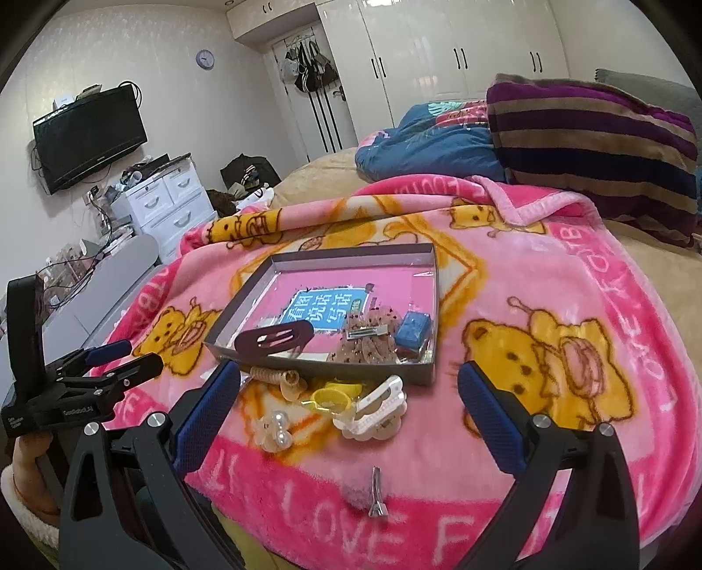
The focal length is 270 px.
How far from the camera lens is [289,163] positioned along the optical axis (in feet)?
10.110

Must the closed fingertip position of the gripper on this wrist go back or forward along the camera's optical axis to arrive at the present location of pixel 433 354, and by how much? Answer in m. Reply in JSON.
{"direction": "forward", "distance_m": 0.116}

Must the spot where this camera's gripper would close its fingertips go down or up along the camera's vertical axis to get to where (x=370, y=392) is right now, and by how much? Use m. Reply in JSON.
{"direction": "down", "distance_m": 0.065}

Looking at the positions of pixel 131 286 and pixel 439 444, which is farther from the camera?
pixel 131 286

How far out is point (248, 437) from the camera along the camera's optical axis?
25.2 cm

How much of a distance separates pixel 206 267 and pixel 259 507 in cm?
52.9

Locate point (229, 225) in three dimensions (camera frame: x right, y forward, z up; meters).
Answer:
(-0.300, 0.611, 0.160)

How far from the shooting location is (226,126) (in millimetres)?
2000

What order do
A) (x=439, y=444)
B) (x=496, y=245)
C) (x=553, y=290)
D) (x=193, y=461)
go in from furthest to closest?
(x=496, y=245) > (x=553, y=290) > (x=439, y=444) > (x=193, y=461)

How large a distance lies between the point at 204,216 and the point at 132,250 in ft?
1.934

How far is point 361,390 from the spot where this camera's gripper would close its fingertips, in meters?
0.138

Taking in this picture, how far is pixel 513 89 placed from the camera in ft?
1.255

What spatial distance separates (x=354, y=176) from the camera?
39.70 inches

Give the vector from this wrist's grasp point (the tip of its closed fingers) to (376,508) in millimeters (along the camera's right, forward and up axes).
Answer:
(19, 24, -130)

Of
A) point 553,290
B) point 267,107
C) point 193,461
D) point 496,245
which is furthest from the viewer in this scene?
point 267,107

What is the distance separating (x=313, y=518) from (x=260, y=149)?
306.0 centimetres

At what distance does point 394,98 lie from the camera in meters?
2.085

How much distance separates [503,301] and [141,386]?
57.9 centimetres

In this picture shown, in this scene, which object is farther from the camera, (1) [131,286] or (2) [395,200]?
(1) [131,286]

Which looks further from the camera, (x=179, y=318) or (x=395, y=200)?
(x=395, y=200)

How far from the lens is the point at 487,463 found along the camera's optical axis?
0.568ft

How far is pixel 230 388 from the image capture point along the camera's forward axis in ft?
0.323

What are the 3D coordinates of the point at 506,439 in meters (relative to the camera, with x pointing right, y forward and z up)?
(0.049, 0.064, -0.047)

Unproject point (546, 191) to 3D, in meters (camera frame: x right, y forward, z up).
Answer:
(0.416, 0.431, 0.207)

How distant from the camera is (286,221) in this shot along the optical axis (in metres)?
0.593

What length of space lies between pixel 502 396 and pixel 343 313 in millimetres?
300

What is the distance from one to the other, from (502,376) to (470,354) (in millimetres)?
47
